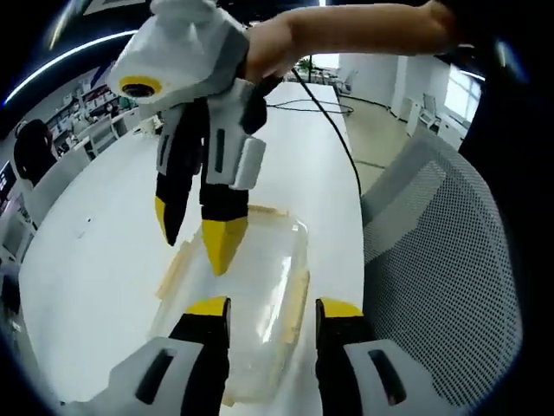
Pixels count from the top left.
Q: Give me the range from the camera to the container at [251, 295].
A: ~19.8cm.
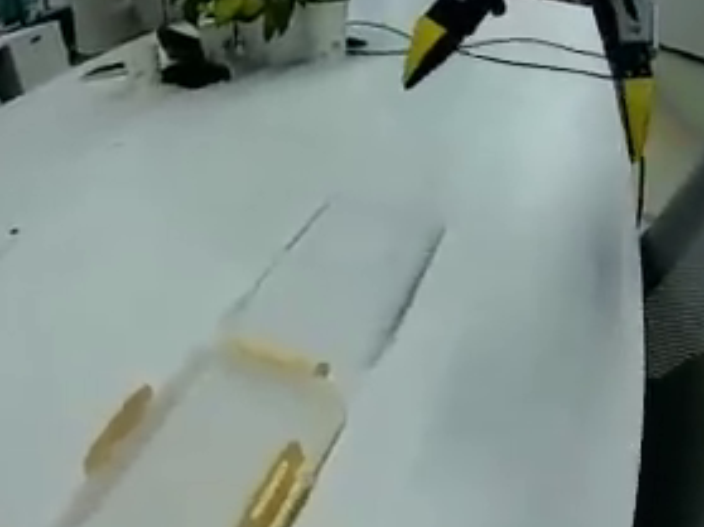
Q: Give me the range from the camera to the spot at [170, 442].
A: ~27.7cm.
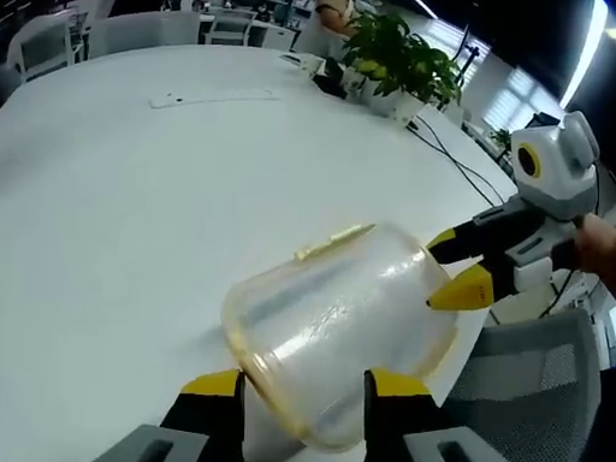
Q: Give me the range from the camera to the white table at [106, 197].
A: ~20.6cm.
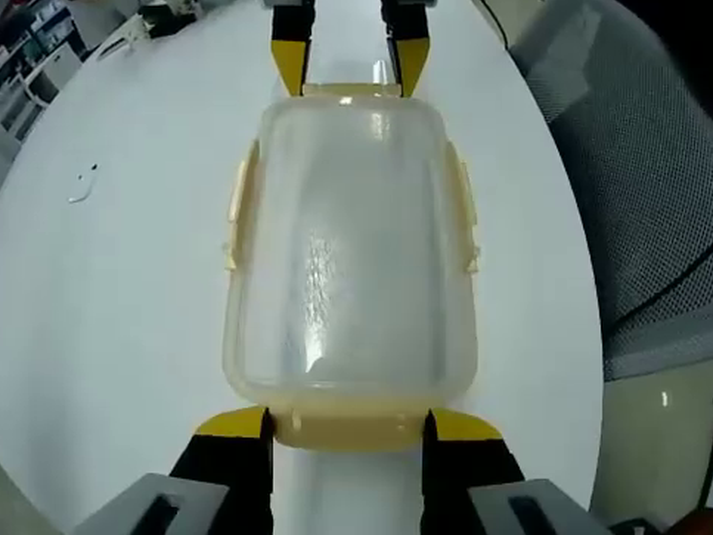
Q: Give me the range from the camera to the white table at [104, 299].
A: ~23.7cm.
